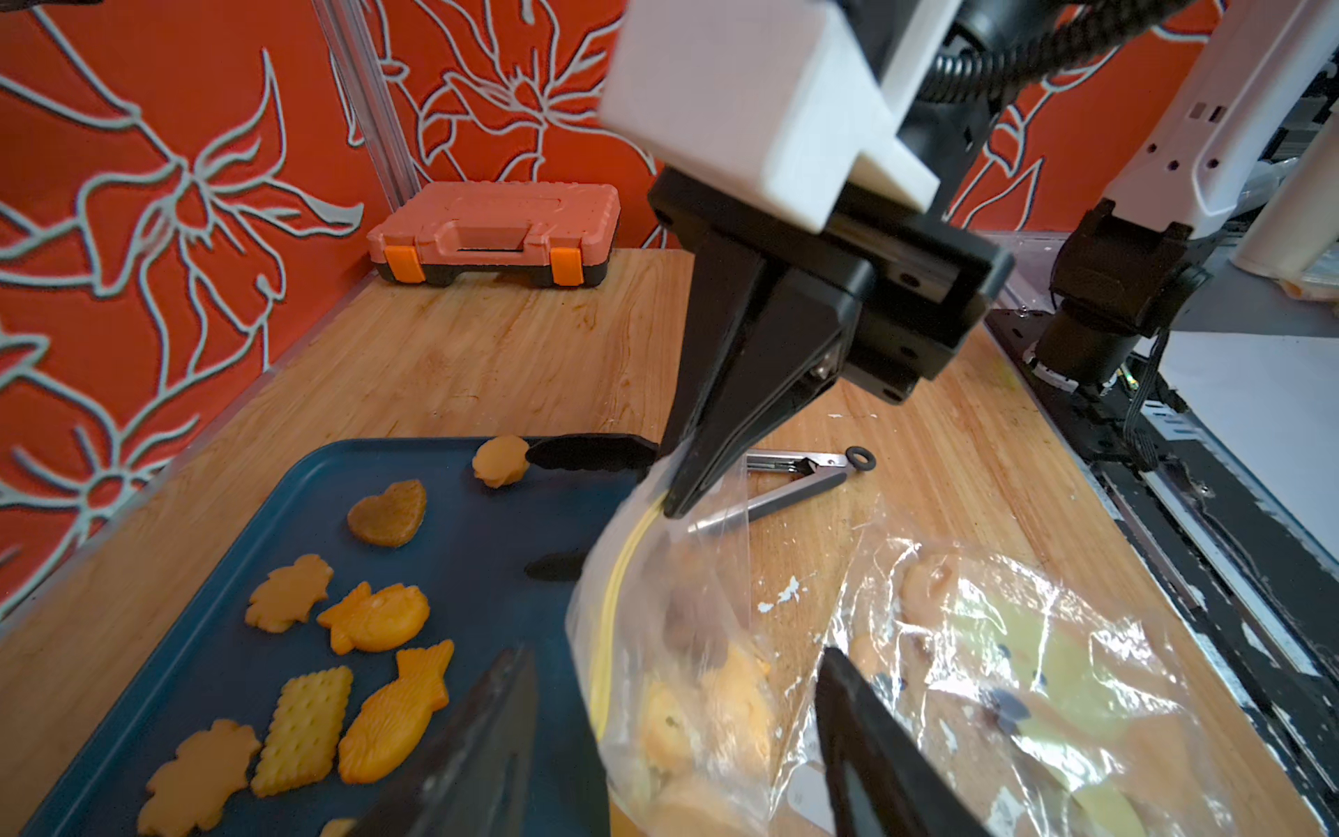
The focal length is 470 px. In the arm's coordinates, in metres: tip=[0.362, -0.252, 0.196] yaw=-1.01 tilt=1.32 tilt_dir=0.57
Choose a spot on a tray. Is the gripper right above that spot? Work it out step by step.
Tray: pixel (471, 564)
Spot straight below the gripper: (694, 835)
Offset right in the image ≈ -0.140 m
Offset up in the image ≈ 0.126 m
Image right, in the arm's axes = (cos(yaw), sin(yaw)) = (cos(-1.01), sin(-1.01)) = (0.532, -0.847)
Image up, in the arm's axes = (-sin(yaw), cos(yaw)) = (0.847, 0.532)
Move = offset right × image right + offset up × image up = -0.140 × (0.532, -0.847) + 0.126 × (0.847, 0.532) = (0.032, 0.186) m
New position = tip + move = (0.362, -0.252) + (0.032, 0.186) = (0.394, -0.066) m
Distance to move = √(0.032² + 0.186²) = 0.189 m
Lined up (within 0.02 m)? 0.189 ≥ 0.02, so no
